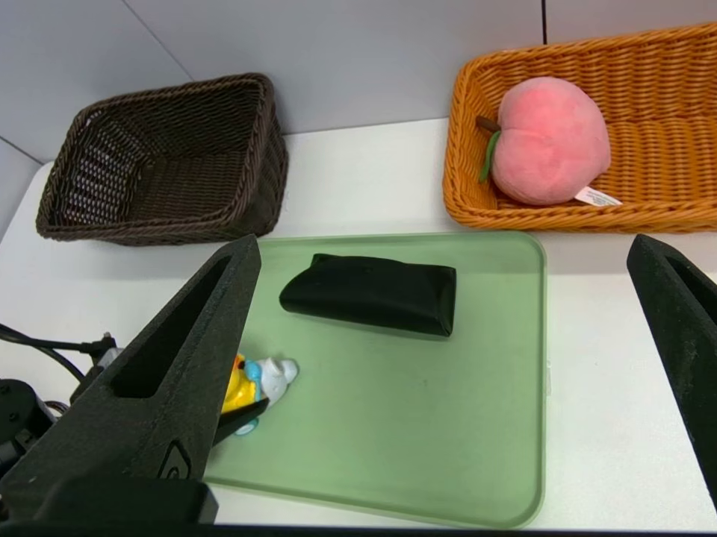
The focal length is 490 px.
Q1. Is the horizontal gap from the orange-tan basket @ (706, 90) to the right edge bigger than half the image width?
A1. no

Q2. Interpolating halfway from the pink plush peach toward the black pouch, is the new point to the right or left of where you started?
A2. left

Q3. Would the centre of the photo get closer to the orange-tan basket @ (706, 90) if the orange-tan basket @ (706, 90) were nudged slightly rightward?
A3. no

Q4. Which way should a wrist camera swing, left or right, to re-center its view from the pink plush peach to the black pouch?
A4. left

